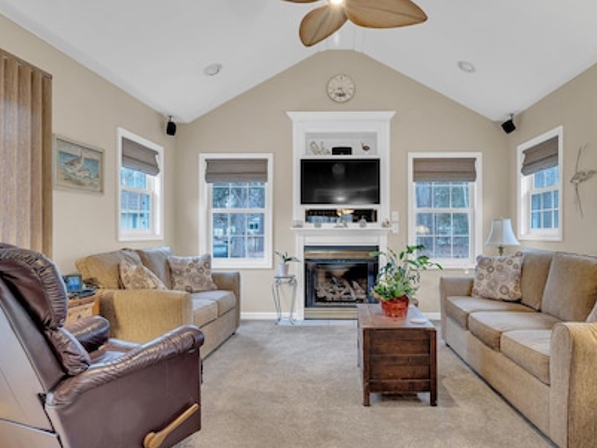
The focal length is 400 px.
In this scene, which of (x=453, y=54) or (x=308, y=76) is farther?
(x=308, y=76)

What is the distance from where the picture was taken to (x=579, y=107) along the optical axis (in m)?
3.32

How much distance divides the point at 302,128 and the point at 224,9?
1.85 meters

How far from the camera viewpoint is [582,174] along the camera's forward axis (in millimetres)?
3245

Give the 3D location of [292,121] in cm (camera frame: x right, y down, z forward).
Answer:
(-4, -131, 514)

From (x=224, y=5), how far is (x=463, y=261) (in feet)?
12.7

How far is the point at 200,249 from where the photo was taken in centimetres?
530

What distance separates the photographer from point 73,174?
3.46 meters

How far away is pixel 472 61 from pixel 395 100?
1.20 m

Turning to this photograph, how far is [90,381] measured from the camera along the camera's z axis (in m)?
1.57

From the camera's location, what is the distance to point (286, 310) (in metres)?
5.12

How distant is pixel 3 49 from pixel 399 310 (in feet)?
10.2

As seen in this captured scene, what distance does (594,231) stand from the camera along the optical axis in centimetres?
310

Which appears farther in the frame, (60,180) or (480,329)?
(60,180)

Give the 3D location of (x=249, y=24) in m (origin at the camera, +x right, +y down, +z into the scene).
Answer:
(-0.44, -1.89, 3.89)

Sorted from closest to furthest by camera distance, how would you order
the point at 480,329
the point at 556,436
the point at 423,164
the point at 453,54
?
the point at 556,436, the point at 480,329, the point at 453,54, the point at 423,164

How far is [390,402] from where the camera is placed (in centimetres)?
256

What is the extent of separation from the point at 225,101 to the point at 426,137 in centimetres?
262

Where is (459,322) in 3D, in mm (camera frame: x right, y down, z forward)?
(1428, 866, 3340)

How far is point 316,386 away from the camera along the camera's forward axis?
9.43 ft

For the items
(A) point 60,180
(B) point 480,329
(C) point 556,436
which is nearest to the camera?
(C) point 556,436

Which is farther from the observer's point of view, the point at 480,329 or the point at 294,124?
the point at 294,124

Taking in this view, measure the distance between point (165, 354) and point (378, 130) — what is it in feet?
13.2
